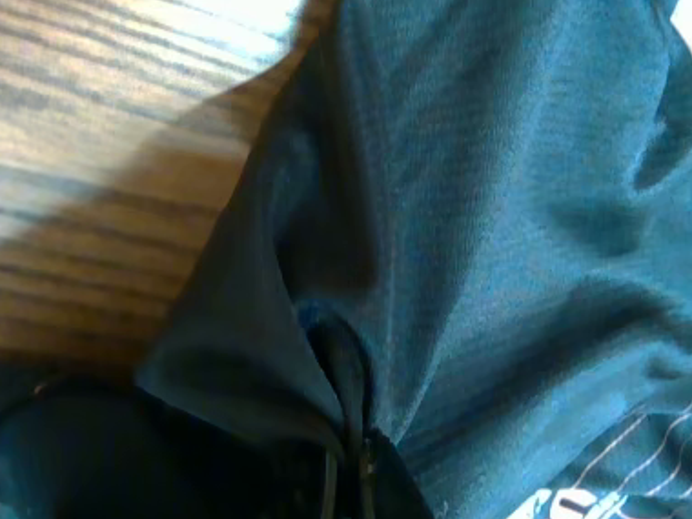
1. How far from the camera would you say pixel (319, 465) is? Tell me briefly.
About 78 millimetres from the camera.
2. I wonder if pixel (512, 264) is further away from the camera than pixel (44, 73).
yes
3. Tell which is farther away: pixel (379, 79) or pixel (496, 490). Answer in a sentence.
That would be pixel (496, 490).
